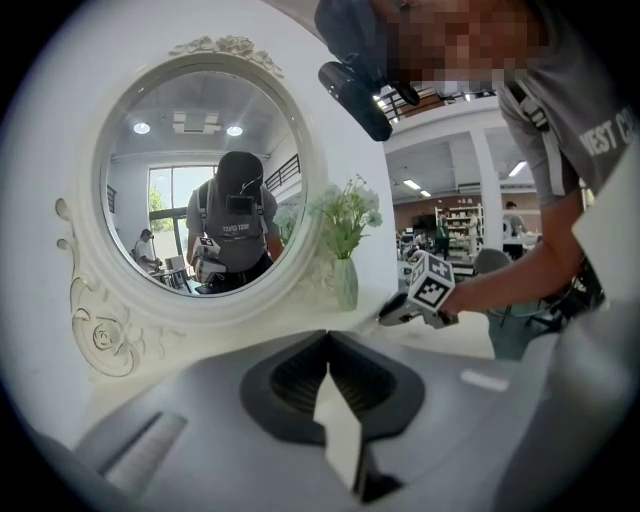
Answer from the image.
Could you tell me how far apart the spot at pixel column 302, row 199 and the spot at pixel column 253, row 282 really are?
22.4cm
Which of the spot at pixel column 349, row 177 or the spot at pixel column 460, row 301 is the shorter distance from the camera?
the spot at pixel column 460, row 301
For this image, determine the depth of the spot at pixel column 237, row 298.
26.3cm
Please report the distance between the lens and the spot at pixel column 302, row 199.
35.3cm
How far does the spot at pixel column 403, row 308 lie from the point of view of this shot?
29.9cm
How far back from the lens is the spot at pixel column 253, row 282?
29.3cm
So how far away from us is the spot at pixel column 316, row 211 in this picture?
31.8cm
